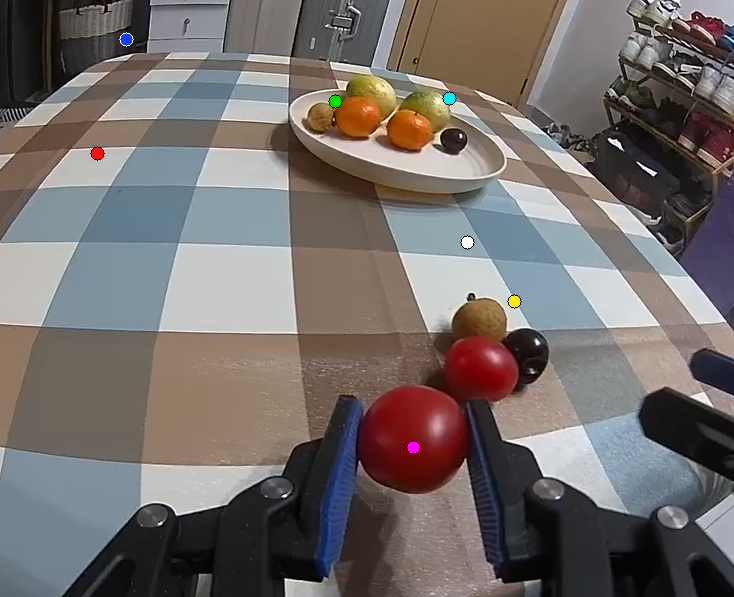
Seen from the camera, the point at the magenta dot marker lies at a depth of 10.3 centimetres.
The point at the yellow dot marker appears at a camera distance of 24.5 centimetres.
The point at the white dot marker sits 28.2 centimetres from the camera.
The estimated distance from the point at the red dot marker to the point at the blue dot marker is 177.9 centimetres.
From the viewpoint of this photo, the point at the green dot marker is 40.0 centimetres away.
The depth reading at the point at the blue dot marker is 140.2 centimetres.
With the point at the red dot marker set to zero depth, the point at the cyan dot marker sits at 30.5 centimetres.
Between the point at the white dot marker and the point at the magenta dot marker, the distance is 20.4 centimetres.
